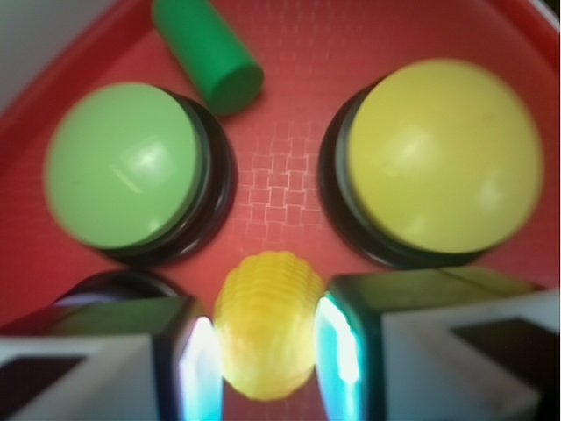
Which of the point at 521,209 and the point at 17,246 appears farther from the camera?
the point at 17,246

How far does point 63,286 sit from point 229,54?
0.14 meters

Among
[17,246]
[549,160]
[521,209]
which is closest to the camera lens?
[521,209]

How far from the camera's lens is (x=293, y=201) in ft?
0.45

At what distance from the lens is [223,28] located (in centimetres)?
12.1

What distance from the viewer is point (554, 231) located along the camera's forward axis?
0.12 metres

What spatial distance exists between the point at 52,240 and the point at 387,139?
0.17 meters

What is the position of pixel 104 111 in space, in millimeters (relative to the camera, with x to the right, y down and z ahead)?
(-65, -41, 112)

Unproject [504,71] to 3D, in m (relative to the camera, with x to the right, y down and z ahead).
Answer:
(0.121, -0.073, 0.133)

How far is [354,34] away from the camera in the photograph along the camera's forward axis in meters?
0.14

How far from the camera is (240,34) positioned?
0.495 feet

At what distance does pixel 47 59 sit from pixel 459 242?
215 millimetres

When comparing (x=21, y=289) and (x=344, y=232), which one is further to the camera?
(x=21, y=289)

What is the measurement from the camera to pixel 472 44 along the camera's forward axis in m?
0.14

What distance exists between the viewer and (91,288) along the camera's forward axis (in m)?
0.13

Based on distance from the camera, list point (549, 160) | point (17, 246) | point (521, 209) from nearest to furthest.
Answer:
1. point (521, 209)
2. point (549, 160)
3. point (17, 246)

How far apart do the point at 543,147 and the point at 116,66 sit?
0.23 meters

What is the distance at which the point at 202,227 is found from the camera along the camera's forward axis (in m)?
0.13

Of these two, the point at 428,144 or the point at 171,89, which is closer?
the point at 428,144

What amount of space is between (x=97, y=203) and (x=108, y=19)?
4.27 inches

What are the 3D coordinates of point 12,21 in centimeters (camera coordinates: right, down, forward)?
(-12.6, -9.6, 12.3)

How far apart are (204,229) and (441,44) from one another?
15.0 cm

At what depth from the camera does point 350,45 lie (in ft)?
0.47
